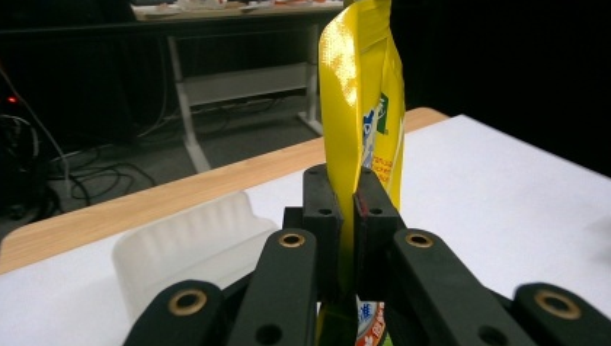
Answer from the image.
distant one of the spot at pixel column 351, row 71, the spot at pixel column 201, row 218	The spot at pixel column 201, row 218.
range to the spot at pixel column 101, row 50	150.3 cm.
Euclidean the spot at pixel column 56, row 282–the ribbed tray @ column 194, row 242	16.3 cm.
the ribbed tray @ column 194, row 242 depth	30.0 cm.
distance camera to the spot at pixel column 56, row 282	32.5 cm.
